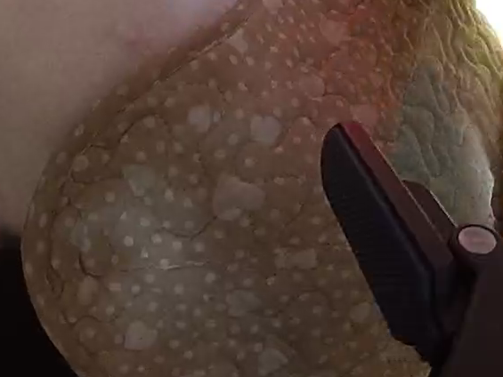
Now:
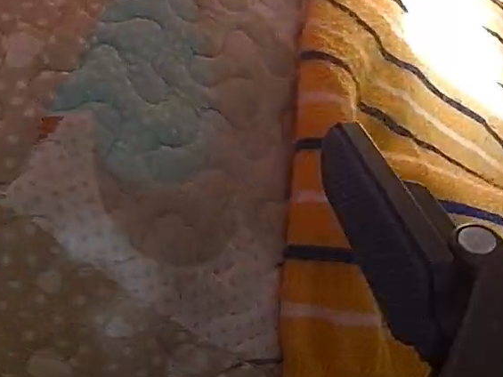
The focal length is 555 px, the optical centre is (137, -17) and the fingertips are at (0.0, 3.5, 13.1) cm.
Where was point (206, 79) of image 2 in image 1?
[458, 163]
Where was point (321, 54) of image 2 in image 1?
out of view
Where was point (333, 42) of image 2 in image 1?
out of view
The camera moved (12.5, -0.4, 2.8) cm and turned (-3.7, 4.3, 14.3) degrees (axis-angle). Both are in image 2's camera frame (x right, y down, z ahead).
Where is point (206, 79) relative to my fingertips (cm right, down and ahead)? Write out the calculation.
Same point in image 1: (458, 163)
Lens distortion: too large to triangulate
Estimated depth ≈ 21.1 cm
Right of the camera = (x - centre x) · depth / focal length = (206 - 137) · 21.1 / 555 = 2.6 cm
Down from the camera = (y - centre y) · depth / focal length = (79 - (-17)) · 21.1 / 555 = 3.6 cm
Offset = (right, down, depth) - fingertips = (2.6, 3.6, 21.1) - (0.0, 3.5, 13.1) = (2.6, 0.1, 8.0) cm
Would closing now pinch that exact spot? no
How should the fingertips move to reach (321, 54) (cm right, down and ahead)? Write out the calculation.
Same point in image 1: out of view, so can't triangulate
Estimated depth ≈ 22.3 cm
Right of the camera ≈ 7.8 cm
Down from the camera ≈ 3.0 cm
Offset = (right, down, depth) - fingertips = (7.8, 3.0, 22.3) - (0.0, 3.5, 13.1) = (7.8, -0.5, 9.2) cm
Would closing now pinch that exact spot? no
